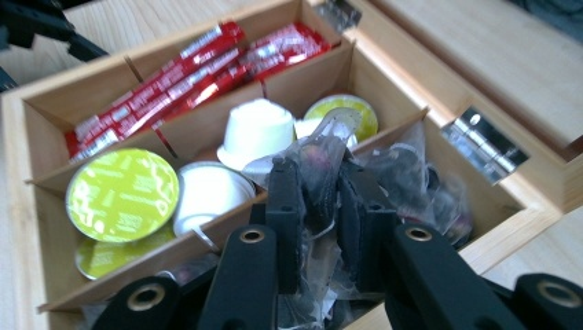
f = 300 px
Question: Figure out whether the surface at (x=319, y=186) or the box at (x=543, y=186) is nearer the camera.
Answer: The surface at (x=319, y=186)

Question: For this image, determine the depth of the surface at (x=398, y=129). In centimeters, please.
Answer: About 16.1 centimeters

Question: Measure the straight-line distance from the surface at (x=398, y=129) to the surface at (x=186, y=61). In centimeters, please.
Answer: About 14.8 centimeters

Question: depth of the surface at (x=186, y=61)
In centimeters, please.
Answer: About 20.6 centimeters

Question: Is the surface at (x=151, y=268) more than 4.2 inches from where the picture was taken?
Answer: Yes

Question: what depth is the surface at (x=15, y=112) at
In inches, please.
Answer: About 7.2 inches

